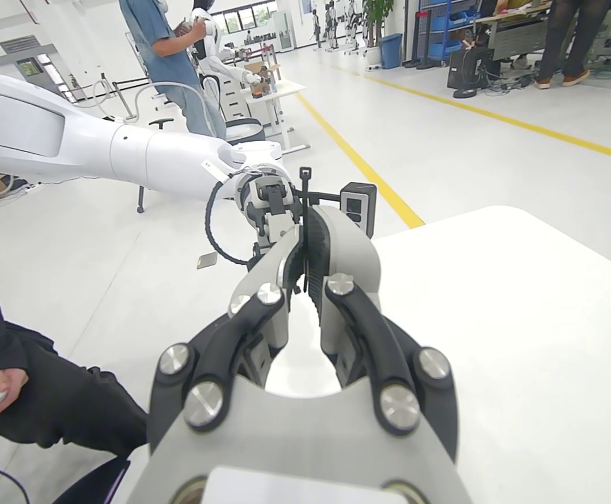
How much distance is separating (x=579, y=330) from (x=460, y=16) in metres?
5.16

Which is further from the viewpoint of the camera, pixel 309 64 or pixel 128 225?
pixel 309 64

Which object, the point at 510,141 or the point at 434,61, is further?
the point at 434,61

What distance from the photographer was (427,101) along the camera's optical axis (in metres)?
2.98

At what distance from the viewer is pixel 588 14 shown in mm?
2040

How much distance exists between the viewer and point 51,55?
4.70m

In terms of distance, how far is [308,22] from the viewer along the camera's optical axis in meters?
5.28

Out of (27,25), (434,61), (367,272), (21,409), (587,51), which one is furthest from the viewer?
(27,25)

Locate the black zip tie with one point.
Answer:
[306,172]

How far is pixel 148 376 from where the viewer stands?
1170 millimetres

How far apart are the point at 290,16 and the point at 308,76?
1.72m

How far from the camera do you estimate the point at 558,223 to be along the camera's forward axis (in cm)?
134.0

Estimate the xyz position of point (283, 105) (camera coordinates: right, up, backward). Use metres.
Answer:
(-0.352, 2.398, -3.895)

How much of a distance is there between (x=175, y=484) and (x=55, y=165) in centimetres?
41.9

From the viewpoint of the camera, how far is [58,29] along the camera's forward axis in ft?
14.89

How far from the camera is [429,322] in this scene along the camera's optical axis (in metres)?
0.41

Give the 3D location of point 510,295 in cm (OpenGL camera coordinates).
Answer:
(32.7, -6.6, -42.2)

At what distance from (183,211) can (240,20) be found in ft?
18.09
